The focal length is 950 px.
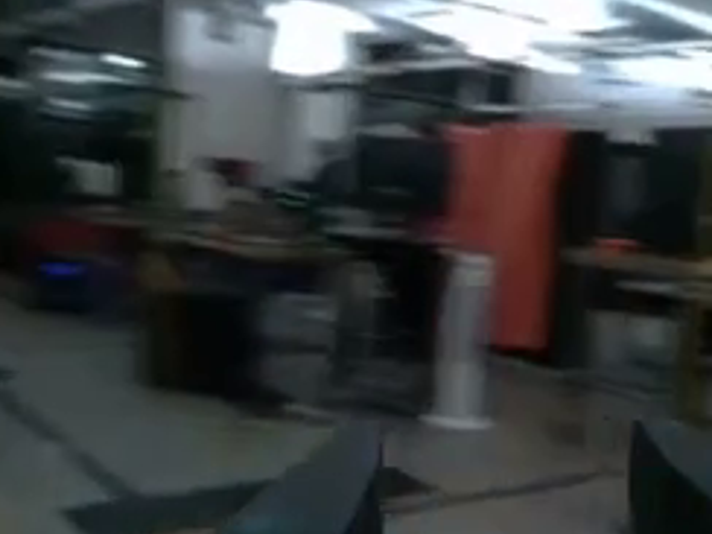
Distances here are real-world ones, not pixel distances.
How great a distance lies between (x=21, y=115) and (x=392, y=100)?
2.205 m

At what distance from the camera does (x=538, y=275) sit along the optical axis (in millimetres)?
5043

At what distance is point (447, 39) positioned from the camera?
19.142 feet

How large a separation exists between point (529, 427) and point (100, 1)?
3.534m

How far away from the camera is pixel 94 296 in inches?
230.40

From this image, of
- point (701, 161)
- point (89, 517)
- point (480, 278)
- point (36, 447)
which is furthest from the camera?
point (480, 278)

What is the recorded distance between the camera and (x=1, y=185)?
5.753 m

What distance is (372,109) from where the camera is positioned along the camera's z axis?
19.201 feet

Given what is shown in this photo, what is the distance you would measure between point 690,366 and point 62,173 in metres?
4.045

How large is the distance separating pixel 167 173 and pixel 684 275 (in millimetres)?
3615

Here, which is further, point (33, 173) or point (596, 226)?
point (33, 173)

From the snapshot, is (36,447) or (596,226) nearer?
(36,447)

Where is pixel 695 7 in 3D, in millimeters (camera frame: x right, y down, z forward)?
(2044, -1559, 5630)

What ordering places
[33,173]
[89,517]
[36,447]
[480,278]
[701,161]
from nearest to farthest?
[701,161] < [89,517] < [36,447] < [480,278] < [33,173]

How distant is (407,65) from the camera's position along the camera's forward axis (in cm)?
582.6

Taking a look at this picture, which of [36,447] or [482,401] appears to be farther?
[482,401]

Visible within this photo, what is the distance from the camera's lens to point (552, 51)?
5777 mm

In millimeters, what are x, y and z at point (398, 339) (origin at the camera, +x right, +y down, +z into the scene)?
(242, 410, 5310)

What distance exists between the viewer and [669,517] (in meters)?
0.089

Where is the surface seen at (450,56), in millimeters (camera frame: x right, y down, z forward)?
(586, -1282, 5828)

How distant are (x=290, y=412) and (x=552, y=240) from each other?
64.79 inches

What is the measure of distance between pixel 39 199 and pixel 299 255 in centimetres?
167.8

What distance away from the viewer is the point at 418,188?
516.6 centimetres
